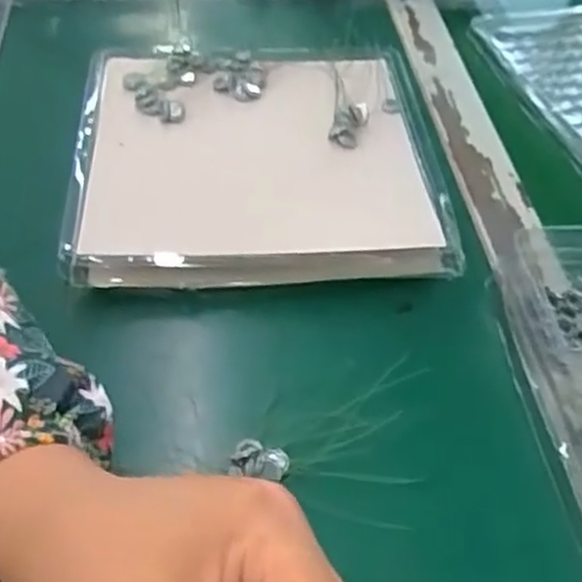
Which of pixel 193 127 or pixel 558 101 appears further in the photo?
pixel 558 101

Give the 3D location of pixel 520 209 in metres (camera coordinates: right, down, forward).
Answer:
(0.144, -0.051, 0.451)

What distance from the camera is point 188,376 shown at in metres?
0.41

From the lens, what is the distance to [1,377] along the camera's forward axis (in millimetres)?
242

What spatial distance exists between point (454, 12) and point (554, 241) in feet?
1.00

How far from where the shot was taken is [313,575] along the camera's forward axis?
0.609ft

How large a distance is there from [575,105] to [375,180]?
0.649 feet

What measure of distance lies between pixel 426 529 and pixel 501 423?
0.232 ft

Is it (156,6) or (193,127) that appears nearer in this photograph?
(193,127)

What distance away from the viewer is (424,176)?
44.0 centimetres

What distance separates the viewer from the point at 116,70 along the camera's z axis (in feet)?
1.57

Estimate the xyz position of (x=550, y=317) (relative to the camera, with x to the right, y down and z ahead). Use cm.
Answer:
(13.1, 1.4, 36.4)

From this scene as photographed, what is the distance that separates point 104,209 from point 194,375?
12.3 centimetres

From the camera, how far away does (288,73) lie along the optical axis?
493mm

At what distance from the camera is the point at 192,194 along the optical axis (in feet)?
1.50

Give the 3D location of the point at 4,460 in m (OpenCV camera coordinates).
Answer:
(-0.088, 0.052, 0.222)

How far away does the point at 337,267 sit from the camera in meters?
0.38

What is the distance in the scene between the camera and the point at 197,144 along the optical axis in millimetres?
455

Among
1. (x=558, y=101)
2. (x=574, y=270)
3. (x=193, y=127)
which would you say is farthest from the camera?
(x=558, y=101)

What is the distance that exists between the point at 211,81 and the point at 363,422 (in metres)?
0.27

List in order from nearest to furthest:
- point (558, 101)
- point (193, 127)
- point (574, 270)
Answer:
point (574, 270) → point (193, 127) → point (558, 101)

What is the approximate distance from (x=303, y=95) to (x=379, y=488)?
0.26 metres
